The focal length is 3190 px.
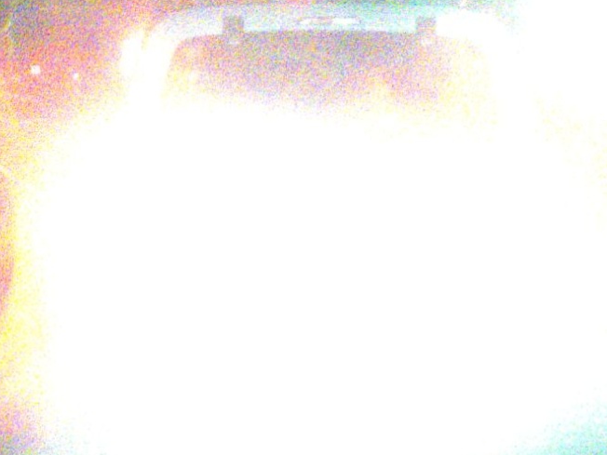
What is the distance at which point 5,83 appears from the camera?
444 inches

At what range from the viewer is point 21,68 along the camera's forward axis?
1111 centimetres

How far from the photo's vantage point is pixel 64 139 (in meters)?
11.2

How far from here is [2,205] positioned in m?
11.3

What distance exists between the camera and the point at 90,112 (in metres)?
11.2

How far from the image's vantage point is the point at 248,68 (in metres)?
11.2

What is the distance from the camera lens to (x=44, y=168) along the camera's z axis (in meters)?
11.2

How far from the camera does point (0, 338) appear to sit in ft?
36.7
